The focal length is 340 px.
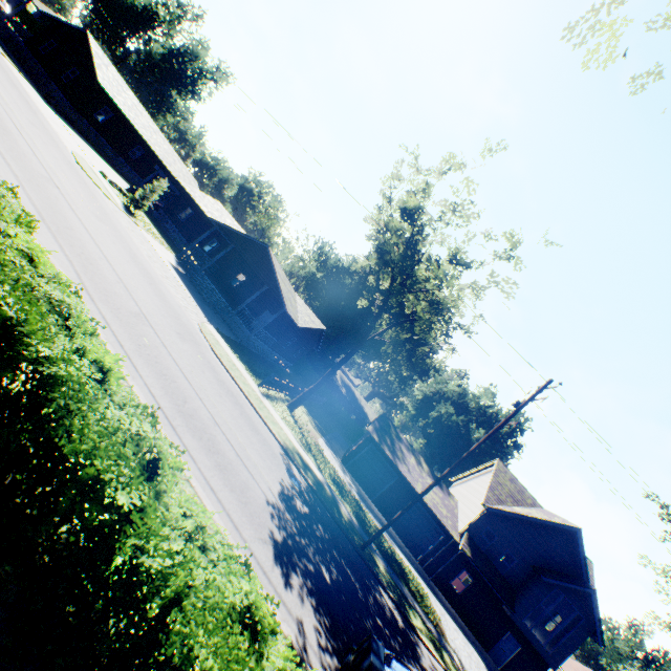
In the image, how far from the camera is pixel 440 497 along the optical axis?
29.0 meters

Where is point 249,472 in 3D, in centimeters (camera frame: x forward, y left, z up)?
(1087, 280, -443)

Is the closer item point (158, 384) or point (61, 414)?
point (61, 414)

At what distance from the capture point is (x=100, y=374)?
13.9 ft

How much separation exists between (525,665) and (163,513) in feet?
111

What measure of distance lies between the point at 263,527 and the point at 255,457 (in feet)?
10.9

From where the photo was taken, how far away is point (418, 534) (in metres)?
26.8

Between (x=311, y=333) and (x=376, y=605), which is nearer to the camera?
(x=376, y=605)

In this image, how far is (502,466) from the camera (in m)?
31.7

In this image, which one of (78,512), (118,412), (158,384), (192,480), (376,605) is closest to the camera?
(78,512)

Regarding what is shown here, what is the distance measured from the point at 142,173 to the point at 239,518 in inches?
1805

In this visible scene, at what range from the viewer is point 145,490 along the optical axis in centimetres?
368

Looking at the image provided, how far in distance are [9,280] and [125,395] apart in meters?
2.07

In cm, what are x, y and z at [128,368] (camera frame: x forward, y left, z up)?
(894, 552, -88)

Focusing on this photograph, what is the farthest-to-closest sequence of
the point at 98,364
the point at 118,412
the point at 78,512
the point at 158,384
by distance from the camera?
the point at 158,384, the point at 98,364, the point at 118,412, the point at 78,512

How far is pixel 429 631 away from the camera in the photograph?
15383 millimetres

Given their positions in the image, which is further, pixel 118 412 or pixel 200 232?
pixel 200 232

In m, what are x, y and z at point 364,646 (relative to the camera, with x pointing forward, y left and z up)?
(7.16, -0.62, -6.63)

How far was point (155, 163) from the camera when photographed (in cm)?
4106

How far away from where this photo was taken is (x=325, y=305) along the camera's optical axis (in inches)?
2053

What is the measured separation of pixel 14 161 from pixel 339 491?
69.3ft

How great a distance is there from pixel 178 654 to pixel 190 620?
0.26m

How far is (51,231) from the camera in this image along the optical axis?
1077 cm
